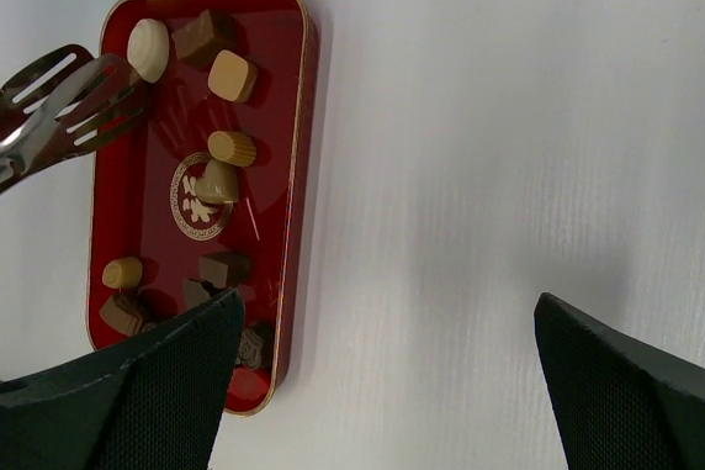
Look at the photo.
1. Which edge of the photo, right or left, is the glossy red tray at (146,220) nearer to?
A. right
B. left
B
2. If the glossy red tray at (146,220) is the target, which direction of camera turn would correct the aim, right or left?
A. right
B. left
B
